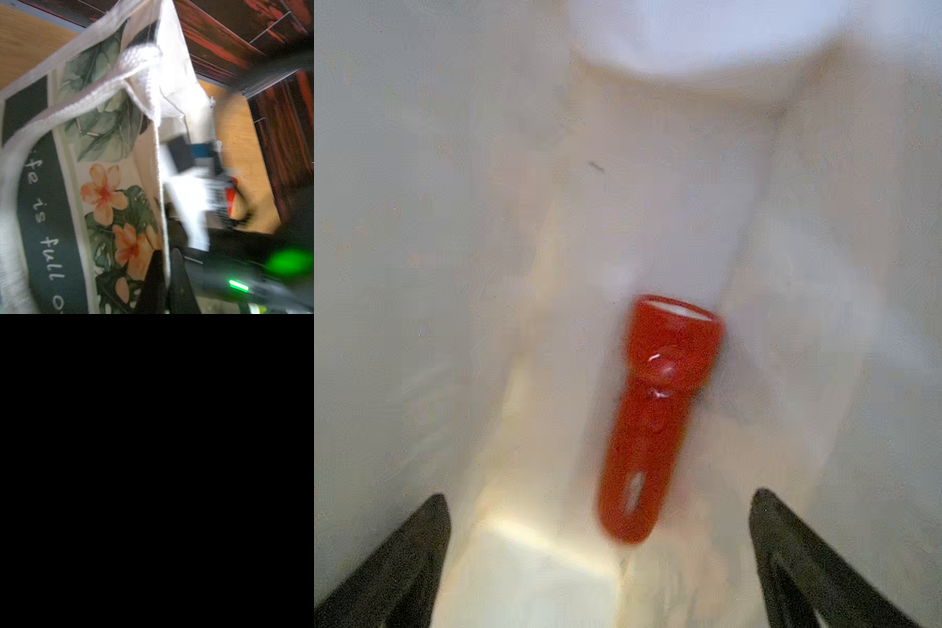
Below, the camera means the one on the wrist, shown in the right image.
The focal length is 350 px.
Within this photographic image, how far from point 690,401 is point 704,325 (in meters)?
0.038

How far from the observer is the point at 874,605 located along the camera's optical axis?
0.067 metres

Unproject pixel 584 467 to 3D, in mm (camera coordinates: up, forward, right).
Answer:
(-88, 214, -28)

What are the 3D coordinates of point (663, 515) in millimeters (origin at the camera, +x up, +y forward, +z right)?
(-109, 209, 19)

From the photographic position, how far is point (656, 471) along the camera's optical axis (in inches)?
7.18

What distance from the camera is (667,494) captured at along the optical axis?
0.207 m

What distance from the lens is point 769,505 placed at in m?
0.097

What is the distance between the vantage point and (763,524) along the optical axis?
9.8 cm

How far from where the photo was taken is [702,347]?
172 mm

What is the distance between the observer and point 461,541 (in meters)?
0.188

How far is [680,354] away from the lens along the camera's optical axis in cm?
17.0

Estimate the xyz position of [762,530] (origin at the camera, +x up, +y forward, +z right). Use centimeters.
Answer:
(-5.3, 9.8, 3.5)

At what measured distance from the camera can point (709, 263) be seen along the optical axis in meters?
0.192
